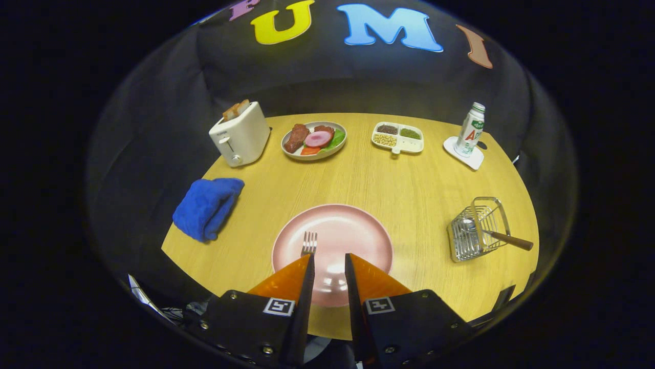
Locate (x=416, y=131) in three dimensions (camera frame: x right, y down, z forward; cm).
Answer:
(29.0, -23.2, 48.4)

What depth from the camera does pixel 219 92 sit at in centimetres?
55.2

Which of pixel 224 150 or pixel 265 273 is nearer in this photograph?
pixel 265 273

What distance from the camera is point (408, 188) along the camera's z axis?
0.344m

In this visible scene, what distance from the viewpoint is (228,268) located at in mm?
254

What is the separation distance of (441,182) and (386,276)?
34.6 cm

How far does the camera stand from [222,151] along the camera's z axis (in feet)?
1.255

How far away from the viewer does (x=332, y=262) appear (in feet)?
0.834

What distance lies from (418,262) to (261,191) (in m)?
0.376

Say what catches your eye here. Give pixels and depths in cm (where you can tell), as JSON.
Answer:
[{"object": "white toaster", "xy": [240, 136], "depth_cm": 37.5}, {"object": "bottle", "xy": [470, 130]}, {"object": "blue cloth", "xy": [207, 206], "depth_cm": 28.3}, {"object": "metal fork", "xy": [309, 242], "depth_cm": 27.9}, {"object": "spoon", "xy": [499, 237]}, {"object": "pink plate", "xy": [358, 230], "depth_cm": 28.3}]

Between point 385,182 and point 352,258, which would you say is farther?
point 385,182

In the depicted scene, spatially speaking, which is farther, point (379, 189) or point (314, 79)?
point (314, 79)

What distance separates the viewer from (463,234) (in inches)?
8.76

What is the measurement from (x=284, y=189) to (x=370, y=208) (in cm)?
20.0

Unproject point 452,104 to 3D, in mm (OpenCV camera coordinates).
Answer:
(483, -396, 447)

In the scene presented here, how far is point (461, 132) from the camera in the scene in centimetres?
36.0

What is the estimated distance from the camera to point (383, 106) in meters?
0.577

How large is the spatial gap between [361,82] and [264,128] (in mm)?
408
